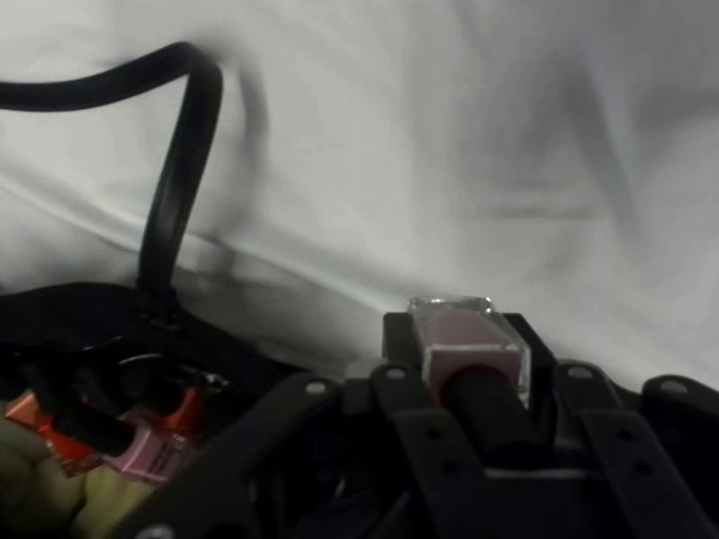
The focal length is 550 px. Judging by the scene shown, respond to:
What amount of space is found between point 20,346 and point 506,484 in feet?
0.93

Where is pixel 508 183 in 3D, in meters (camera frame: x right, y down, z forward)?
(0.069, -0.040, 0.255)

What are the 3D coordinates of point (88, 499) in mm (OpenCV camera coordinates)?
(-169, 144, 341)

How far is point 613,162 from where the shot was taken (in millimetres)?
242

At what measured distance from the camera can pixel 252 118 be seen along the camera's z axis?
0.874 feet

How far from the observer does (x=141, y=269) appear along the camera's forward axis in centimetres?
23.3

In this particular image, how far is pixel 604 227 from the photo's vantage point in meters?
0.26

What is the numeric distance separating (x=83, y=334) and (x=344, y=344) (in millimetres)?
138

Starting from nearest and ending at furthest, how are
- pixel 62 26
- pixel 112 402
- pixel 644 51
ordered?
pixel 644 51
pixel 62 26
pixel 112 402

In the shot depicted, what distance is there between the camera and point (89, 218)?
1.009 ft

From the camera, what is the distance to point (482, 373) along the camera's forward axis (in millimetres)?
133

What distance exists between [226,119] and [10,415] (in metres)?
0.21

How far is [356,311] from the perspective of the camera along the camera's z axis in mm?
300

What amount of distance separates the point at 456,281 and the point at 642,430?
184 mm

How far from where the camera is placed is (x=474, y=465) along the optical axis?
0.09 meters

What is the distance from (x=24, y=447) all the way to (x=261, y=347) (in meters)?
0.17

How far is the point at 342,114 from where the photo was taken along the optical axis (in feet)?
0.84

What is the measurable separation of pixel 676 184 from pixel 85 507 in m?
0.38

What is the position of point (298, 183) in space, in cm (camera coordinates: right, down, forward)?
(-3.1, -4.3, 27.6)

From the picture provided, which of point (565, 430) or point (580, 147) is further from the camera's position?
point (580, 147)

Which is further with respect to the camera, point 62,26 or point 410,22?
point 62,26

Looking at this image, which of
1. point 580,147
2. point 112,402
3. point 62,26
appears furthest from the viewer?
point 112,402
